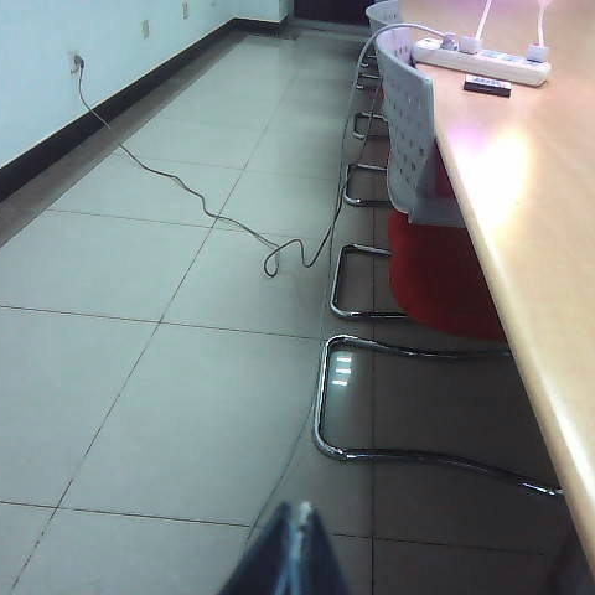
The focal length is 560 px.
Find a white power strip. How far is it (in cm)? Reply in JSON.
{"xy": [489, 62], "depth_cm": 112.3}
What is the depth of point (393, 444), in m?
1.296
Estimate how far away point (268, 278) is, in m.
1.842
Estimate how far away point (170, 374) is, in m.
1.429
